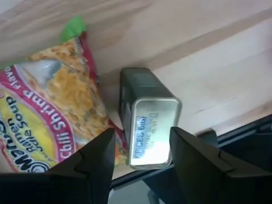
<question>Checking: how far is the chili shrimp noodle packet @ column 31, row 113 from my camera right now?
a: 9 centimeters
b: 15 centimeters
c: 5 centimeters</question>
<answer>b</answer>
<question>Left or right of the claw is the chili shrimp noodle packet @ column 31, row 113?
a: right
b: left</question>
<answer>b</answer>
